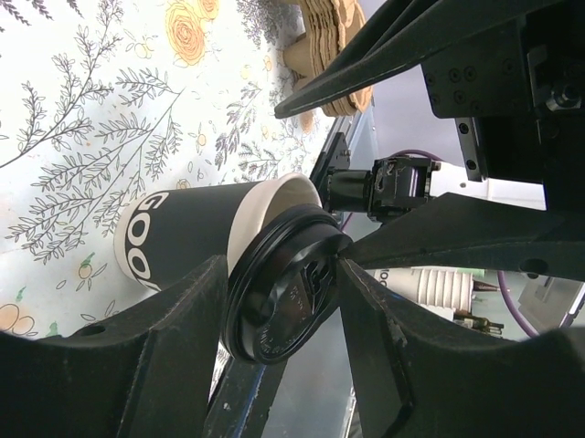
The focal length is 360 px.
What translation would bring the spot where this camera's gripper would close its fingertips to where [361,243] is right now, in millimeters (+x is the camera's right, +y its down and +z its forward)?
(39, -8, 29)

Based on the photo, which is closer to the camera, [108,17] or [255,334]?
[255,334]

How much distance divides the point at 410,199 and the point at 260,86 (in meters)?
0.225

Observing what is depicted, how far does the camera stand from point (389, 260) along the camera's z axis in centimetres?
16.1

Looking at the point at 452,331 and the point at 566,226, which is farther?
the point at 566,226

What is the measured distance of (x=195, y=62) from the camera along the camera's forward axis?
0.270 meters

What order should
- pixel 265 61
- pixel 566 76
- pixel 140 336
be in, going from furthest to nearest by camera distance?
pixel 265 61 > pixel 566 76 > pixel 140 336

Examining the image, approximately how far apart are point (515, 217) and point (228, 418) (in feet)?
1.044

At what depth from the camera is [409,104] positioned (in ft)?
2.308

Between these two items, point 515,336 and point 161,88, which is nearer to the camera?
point 161,88

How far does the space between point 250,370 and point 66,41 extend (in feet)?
1.084

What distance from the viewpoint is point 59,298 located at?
0.191 metres

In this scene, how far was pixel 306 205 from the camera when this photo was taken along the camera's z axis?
0.180 meters

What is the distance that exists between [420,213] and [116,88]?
0.188 meters

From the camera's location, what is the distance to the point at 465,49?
149 millimetres

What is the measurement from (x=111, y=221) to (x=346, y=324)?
0.524ft

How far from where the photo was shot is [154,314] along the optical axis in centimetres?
8.5

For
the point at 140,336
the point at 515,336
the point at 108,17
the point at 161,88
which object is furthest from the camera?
the point at 515,336

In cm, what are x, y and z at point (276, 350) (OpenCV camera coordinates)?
(-0.4, 6.2, 17.4)

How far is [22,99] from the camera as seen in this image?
6.63 inches

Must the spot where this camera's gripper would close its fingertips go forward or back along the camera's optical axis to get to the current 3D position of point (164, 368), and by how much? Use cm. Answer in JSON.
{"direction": "back", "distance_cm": 7.5}

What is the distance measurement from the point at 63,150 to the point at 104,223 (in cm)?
4.7

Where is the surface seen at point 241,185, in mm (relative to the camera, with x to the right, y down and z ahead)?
(-23, -20, 193)

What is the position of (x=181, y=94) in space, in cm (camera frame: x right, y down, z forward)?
(-7.6, -9.3, 26.0)

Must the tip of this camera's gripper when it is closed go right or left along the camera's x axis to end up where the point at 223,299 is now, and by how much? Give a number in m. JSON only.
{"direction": "left", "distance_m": 0.023}

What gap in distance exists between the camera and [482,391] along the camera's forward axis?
0.155 ft

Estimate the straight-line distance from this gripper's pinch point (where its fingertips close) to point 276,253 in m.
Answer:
0.009
